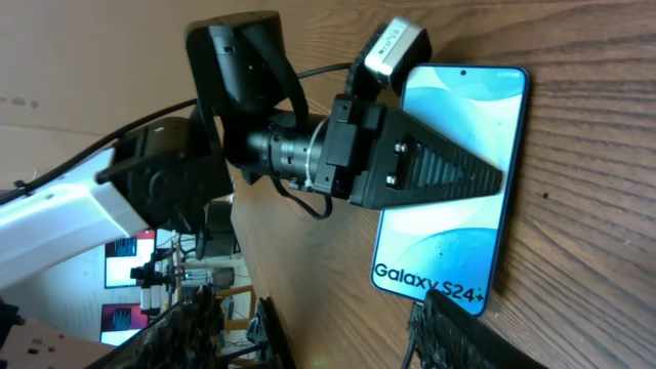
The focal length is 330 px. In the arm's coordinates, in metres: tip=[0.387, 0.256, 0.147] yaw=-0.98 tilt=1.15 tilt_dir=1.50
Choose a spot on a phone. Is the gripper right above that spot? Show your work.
Phone: at (441, 237)
Spot straight below the gripper: (589, 276)
Error right in the image ≈ -0.075 m
Error up in the image ≈ 0.020 m
Image right, in the arm's axes = (cos(yaw), sin(yaw)) = (cos(-0.98), sin(-0.98)) = (0.557, -0.830)
Image up, in the arm's axes = (-sin(yaw), cos(yaw)) = (0.830, 0.557)
Move = error right × image right + error up × image up = -0.075 × (0.557, -0.830) + 0.020 × (0.830, 0.557) = (-0.025, 0.073) m
Goal = tip + move = (0.387, 0.256) + (-0.025, 0.073) = (0.362, 0.329) m
Length of the move = √((-0.025)² + 0.073²) = 0.077 m
Lined up (within 0.02 m)? 0.077 ≥ 0.02, so no
